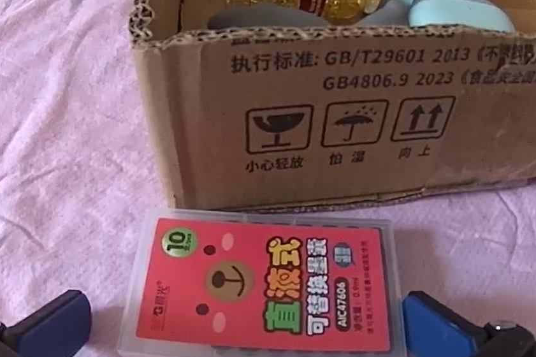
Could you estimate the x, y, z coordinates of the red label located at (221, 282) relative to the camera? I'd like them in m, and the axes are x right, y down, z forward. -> (-0.008, 0.031, 0.146)
